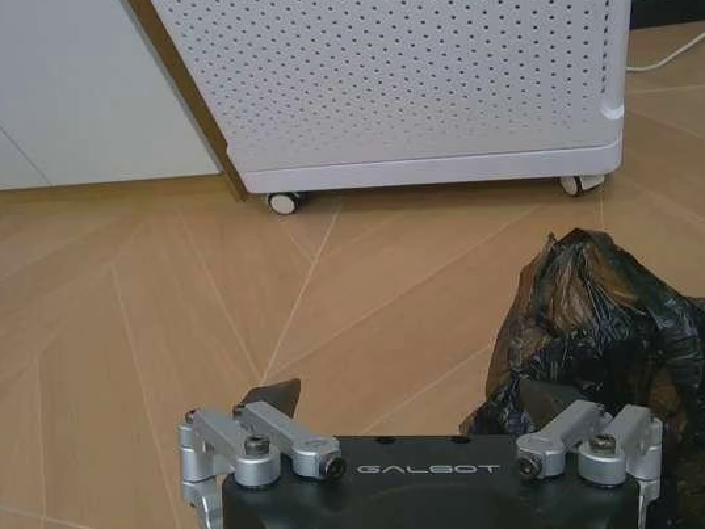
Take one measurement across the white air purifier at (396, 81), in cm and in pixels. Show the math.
Physical size ≈ 54.6 cm
Edges: (196, 81), (624, 81)
Apparent size = 624 - 196 = 428 px
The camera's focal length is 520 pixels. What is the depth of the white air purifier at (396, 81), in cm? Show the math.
Distance = focal length · physical size / apparent size = 520 · 54.6 / 428 = 66.3 cm
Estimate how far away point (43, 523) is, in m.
0.594
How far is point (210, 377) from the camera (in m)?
0.677
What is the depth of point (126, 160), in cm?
90.5
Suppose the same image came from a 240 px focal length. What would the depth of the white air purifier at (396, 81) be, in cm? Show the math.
Distance = focal length · physical size / apparent size = 240 · 54.6 / 428 = 30.6 cm
